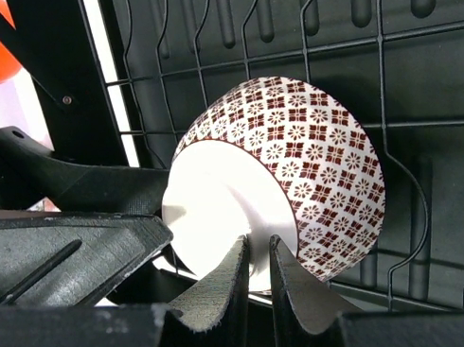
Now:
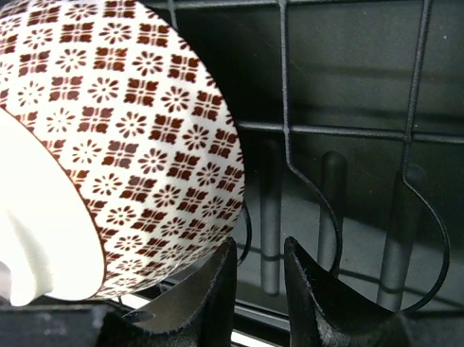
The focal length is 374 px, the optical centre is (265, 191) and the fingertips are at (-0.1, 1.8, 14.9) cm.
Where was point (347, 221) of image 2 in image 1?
[435, 210]
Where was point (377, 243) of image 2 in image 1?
[463, 231]
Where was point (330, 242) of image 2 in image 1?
[422, 232]
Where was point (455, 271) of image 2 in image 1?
out of view
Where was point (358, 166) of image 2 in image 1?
[441, 160]
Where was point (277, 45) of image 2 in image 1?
[377, 70]
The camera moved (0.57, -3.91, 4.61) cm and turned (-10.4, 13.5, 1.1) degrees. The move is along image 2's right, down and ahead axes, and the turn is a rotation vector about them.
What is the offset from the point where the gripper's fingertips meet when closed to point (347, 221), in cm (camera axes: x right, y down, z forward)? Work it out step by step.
Match in image 1: (435, 210)
Lens distortion: small
With the camera's turn undone = (435, 210) rotated by (10.4, -13.5, -1.1) degrees = (338, 140)
Disparity in y = 140 − 221 = -81 px
Pixels from centre = 140 − 191 = -51 px
Depth = (focal length × move down − pixels from centre × move ahead) / disparity = (374 × (-3.91) − (-51) × 4.61) / (-81) = (-1462.34 − (-235.11)) / (-81) = -1227.23 / (-81) = 15.2 cm
Right of the camera = (x − centre x) × depth / focal length = (347 − 265) × 15.2 / 374 = 3.3 cm
Down from the camera = (y − centre y) × depth / focal length = (221 − 191) × 15.2 / 374 = 1.2 cm
From the fingertips = (right, down, depth) − fingertips = (3.3, 1.2, 15.2) − (-0.1, 1.8, 14.9) = (3.4, -0.6, 0.3) cm
Between the fingers? maybe
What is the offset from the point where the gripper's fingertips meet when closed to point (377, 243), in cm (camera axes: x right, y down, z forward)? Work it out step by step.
Match in image 1: (463, 231)
Lens distortion: small
With the camera's turn undone = (463, 231) rotated by (10.4, -13.5, -1.1) degrees = (361, 159)
Disparity in y = 159 − 243 = -84 px
Pixels from centre = 159 − 191 = -32 px
Depth = (focal length × move down − pixels from centre × move ahead) / disparity = (374 × (-3.91) − (-32) × 4.61) / (-84) = (-1462.34 − (-147.52)) / (-84) = -1314.82 / (-84) = 15.7 cm
Right of the camera = (x − centre x) × depth / focal length = (377 − 265) × 15.7 / 374 = 4.7 cm
Down from the camera = (y − centre y) × depth / focal length = (243 − 191) × 15.7 / 374 = 2.2 cm
From the fingertips = (right, down, depth) − fingertips = (4.7, 2.2, 15.7) − (-0.1, 1.8, 14.9) = (4.8, 0.4, 0.8) cm
Between the fingers? maybe
